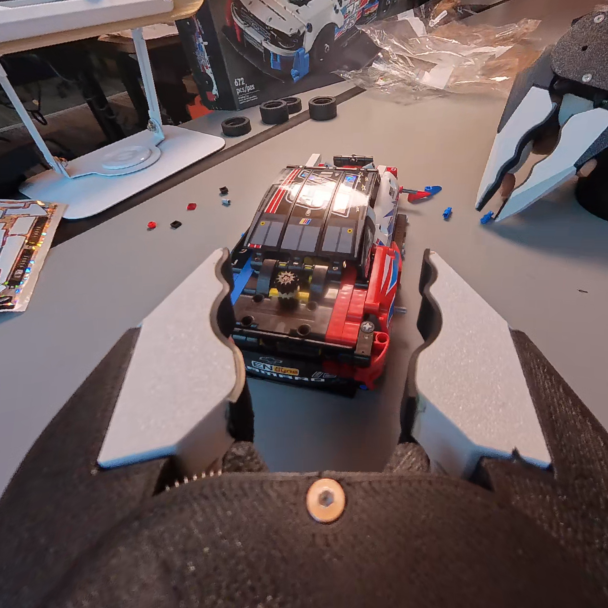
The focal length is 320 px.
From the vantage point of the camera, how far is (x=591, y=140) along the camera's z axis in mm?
210

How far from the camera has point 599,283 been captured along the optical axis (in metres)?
0.218

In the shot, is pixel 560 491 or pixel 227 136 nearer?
pixel 560 491

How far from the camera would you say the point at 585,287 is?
21.7 cm

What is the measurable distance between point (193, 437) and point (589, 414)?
8.1cm

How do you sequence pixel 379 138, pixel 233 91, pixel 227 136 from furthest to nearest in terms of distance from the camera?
pixel 233 91 > pixel 227 136 > pixel 379 138

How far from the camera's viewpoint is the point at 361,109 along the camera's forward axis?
0.490 m

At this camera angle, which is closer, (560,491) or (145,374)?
(560,491)

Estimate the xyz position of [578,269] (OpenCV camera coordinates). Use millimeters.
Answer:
(211, -27, 228)

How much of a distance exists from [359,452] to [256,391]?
0.070 meters

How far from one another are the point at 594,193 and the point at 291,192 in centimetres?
27.6

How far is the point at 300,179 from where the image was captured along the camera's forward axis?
0.221 m

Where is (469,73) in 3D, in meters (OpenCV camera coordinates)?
(0.271, -0.375, 0.475)

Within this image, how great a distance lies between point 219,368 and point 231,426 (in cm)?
1.4

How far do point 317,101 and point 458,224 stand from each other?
33.8 centimetres

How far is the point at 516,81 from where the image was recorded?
0.784ft

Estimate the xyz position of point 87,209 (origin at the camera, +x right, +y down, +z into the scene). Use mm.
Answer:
(-235, -106, 366)

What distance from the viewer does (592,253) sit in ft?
0.777

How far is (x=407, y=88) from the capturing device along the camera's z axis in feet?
1.602

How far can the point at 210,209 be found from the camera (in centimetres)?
34.5

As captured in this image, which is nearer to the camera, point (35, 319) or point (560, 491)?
point (560, 491)

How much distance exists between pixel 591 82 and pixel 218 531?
33.1 cm

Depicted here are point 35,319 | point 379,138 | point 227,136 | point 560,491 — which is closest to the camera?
point 560,491
